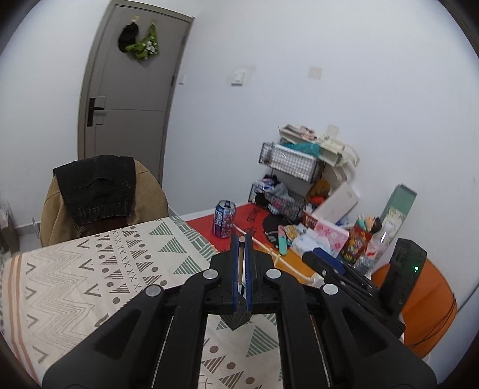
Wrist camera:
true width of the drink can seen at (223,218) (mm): 59
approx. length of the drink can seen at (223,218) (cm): 12
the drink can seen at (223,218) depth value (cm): 55
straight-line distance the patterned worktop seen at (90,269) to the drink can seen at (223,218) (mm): 413
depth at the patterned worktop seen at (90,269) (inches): 12
